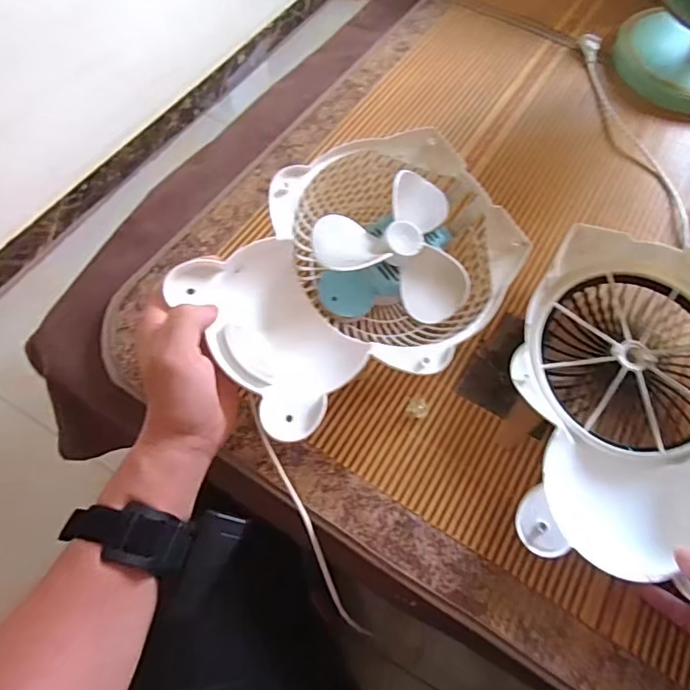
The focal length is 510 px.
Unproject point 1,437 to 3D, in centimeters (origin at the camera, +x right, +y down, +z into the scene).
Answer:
(-75.1, 19.3, 131.8)

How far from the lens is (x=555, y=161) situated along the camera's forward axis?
61.3cm

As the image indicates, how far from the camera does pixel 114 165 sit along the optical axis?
124.3cm

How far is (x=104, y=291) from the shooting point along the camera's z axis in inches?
23.08

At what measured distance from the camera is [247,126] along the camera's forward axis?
2.301 ft

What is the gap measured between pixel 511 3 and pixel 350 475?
0.76 metres

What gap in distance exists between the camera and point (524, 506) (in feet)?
1.39

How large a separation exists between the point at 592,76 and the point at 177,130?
40.24 inches

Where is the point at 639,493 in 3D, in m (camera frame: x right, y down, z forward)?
(0.266, 0.130, 0.438)

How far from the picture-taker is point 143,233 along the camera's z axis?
625 mm

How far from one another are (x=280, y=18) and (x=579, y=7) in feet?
3.12

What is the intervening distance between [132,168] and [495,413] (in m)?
1.12

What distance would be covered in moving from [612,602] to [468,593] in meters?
0.12

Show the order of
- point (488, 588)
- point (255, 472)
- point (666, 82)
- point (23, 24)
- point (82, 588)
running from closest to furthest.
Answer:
point (82, 588)
point (488, 588)
point (255, 472)
point (666, 82)
point (23, 24)

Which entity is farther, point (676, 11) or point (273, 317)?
point (676, 11)

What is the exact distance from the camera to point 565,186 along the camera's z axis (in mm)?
599

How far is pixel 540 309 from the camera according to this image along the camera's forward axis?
0.49m

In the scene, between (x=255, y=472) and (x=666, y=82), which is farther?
(x=666, y=82)

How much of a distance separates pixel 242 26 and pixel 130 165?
0.47 meters

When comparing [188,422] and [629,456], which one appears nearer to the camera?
[188,422]

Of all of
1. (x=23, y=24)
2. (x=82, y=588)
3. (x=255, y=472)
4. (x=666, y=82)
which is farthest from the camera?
(x=23, y=24)

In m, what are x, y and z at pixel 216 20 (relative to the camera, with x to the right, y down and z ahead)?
(-0.309, -0.813, 1.255)

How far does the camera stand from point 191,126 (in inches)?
52.64
